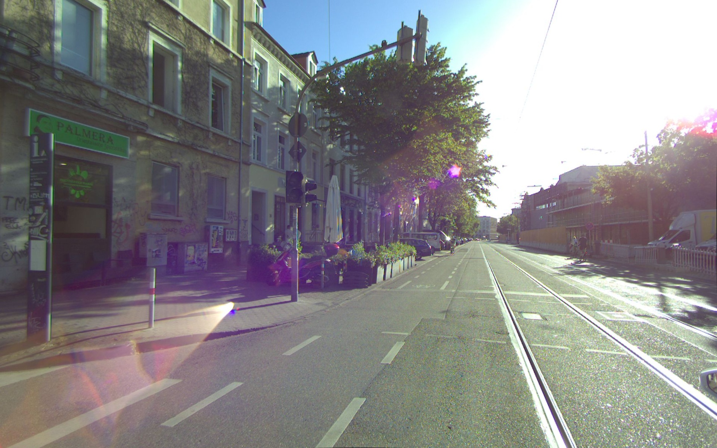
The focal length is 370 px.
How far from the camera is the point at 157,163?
469 inches

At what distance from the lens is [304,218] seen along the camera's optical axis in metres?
22.3

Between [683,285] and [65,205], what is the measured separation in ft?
60.6

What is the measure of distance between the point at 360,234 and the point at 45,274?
92.4 feet

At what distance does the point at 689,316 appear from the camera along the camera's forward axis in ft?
23.6

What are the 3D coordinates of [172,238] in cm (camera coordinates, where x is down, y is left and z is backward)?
(38, 642, -1249)

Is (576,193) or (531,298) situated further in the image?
(576,193)

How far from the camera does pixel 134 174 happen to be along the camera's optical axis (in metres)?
11.1

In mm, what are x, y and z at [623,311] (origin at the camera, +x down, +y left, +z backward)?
(1704, -5447, -7643)

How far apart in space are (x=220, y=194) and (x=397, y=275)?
7.96 metres

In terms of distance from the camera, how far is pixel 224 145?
49.2 feet

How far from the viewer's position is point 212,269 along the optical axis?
13.7 m

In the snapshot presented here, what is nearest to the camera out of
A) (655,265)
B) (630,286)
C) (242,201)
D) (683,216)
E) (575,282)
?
(630,286)

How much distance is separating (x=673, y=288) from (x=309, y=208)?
17549 mm

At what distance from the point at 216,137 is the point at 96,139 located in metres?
5.18

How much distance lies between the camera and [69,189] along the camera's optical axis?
930 cm

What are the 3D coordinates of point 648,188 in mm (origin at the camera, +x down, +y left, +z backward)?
(-3368, -26586, -34025)

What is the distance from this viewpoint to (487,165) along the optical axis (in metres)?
42.0

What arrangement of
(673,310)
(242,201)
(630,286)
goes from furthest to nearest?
(242,201) > (630,286) > (673,310)

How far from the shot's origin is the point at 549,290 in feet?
35.5

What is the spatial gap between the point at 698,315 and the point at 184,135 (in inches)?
587

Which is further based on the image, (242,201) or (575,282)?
(242,201)

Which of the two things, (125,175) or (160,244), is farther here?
(160,244)
